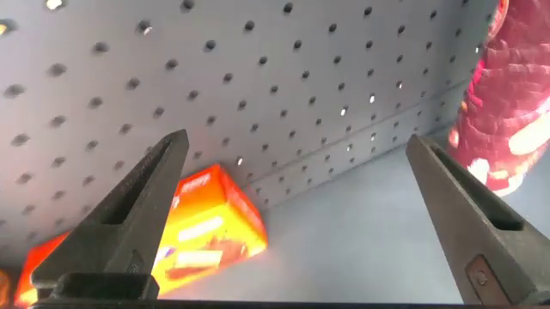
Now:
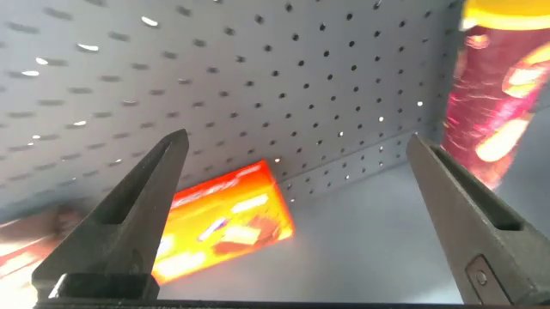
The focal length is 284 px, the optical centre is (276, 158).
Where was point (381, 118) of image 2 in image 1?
[372, 99]
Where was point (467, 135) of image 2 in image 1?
[494, 121]
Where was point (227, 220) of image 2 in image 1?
[174, 247]
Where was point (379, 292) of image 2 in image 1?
out of view
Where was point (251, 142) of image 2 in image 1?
[195, 145]
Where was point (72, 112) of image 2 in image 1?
out of view
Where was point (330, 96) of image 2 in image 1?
[300, 73]
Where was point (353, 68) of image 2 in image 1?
[332, 29]
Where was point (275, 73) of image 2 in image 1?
[211, 46]
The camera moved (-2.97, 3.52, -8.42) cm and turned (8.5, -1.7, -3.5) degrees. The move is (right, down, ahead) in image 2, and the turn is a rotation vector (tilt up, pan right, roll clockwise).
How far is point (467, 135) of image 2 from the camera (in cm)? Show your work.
Same point in image 1: (494, 121)
Lens distortion: small
Corrected for the turn = (494, 121) rotated by (-8.5, 1.7, 3.5) degrees = (507, 177)
Disparity in y = 177 - 135 = 42 px
Pixels from centre = 177 - 158 = 19 px
Depth = (focal length * move down - pixels from centre * move ahead) / disparity = (284 * 3.52 - 19 * (-8.42)) / 42 = (999.68 - (-159.98)) / 42 = 1159.66 / 42 = 27.6 cm
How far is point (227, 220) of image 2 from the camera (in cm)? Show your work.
Same point in image 1: (174, 247)
Lens distortion: small
Corrected for the turn = (174, 247) rotated by (-8.5, 1.7, 3.5) degrees = (171, 288)
Disparity in y = 288 - 220 = 68 px
Pixels from centre = 288 - 158 = 130 px
Depth = (focal length * move down - pixels from centre * move ahead) / disparity = (284 * 3.52 - 130 * (-8.42)) / 68 = (999.68 - (-1094.6)) / 68 = 2094.28 / 68 = 30.8 cm
